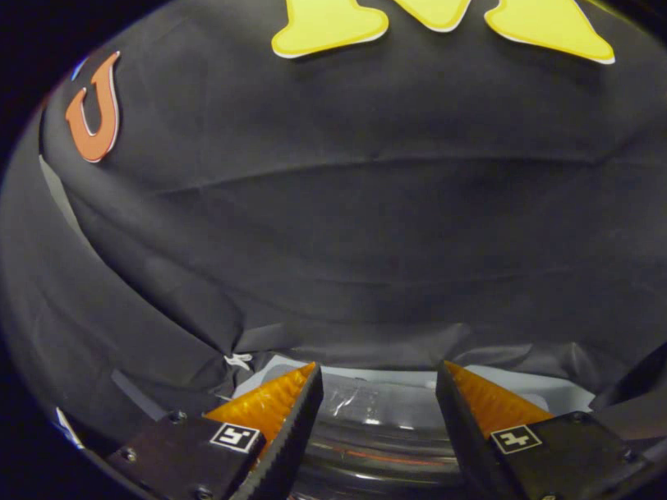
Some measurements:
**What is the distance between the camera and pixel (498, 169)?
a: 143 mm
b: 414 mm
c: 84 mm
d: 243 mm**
d

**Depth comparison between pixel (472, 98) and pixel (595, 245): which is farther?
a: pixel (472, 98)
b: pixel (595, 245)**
b

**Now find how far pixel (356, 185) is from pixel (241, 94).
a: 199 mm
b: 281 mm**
a

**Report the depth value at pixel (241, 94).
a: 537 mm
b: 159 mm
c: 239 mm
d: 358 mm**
c

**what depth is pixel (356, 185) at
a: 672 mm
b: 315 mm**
b

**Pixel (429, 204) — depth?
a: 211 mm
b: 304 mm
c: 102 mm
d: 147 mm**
b

